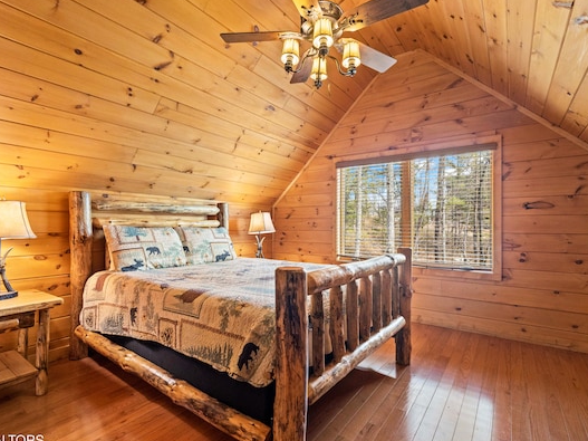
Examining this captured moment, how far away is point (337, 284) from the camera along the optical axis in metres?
1.53

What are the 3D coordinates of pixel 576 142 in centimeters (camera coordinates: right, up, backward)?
(238, 66, -251)

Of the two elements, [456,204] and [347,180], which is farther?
[347,180]

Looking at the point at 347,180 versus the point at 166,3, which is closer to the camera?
the point at 166,3

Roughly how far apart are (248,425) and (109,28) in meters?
2.24

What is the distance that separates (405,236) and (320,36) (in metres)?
2.47

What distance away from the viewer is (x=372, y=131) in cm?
362

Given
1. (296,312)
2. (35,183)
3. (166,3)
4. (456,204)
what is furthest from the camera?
(456,204)

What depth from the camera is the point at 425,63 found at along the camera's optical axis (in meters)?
3.24

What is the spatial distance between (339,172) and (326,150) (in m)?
0.35

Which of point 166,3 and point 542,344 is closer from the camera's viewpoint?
point 166,3

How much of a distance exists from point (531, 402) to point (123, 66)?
3.32 metres

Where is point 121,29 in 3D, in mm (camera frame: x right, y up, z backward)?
(-1023, 1131, -1834)

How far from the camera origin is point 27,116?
6.42 feet

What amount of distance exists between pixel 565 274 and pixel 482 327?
84cm

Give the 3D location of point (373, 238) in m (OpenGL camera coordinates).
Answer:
(0.97, -0.22, -3.66)

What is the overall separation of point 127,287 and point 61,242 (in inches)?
37.9

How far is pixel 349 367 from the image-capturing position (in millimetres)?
1654

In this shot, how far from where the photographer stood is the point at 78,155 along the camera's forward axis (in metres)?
2.37

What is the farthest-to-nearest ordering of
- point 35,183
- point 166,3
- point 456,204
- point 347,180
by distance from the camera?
point 347,180 > point 456,204 > point 35,183 > point 166,3

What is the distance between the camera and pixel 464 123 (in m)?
3.03

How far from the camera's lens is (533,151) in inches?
106

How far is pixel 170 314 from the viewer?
68.5 inches
